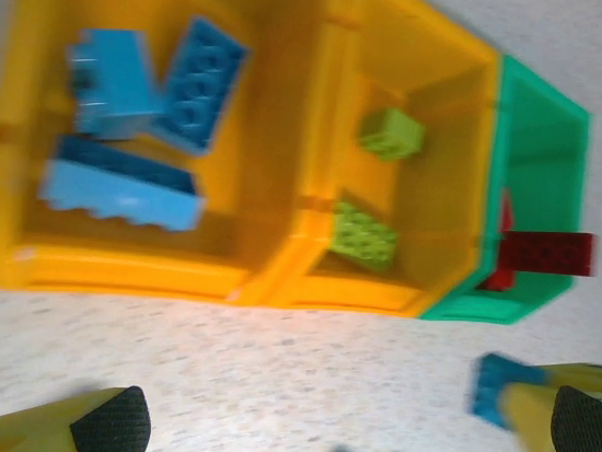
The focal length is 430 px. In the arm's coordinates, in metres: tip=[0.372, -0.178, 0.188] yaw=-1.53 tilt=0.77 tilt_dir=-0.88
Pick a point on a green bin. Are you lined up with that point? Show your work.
Green bin: at (542, 137)
Where the gripper would land if it went straight down: (157, 309)
Error right in the picture ≈ 0.295 m
Error up in the picture ≈ 0.125 m
Picture right, in the arm's axes = (cos(yaw), sin(yaw)) = (cos(-1.53), sin(-1.53)) = (0.041, -0.999)
Picture up, in the arm's axes = (-sin(yaw), cos(yaw)) = (0.999, 0.041)
Move = error right × picture right + error up × picture up = 0.295 × (0.041, -0.999) + 0.125 × (0.999, 0.041) = (0.137, -0.290) m
New position = tip + move = (0.372, -0.178) + (0.137, -0.290) = (0.509, -0.468) m
Distance to move = √(0.137² + (-0.290)²) = 0.321 m
Lined up (within 0.02 m)? 0.321 ≥ 0.02, so no
